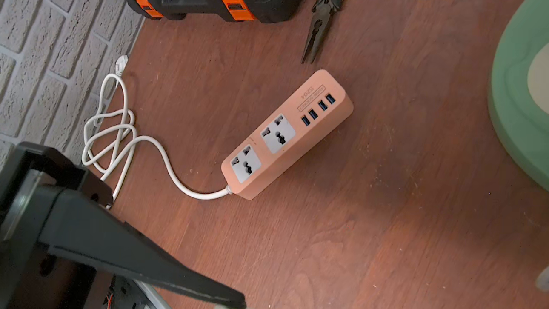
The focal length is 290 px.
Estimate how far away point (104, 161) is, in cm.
57.6
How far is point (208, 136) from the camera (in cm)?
42.5
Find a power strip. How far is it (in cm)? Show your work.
Position in the image: (317, 107)
Edges: (229, 189), (340, 86)
Size in pixels = sqrt((340 - 229)**2 + (189 - 86)**2) = 151 px
True size ~ 15.9 cm
Depth = focal length * true size / size in pixels = 290 * 15.9 / 151 = 30.5 cm
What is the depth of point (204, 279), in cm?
10.6
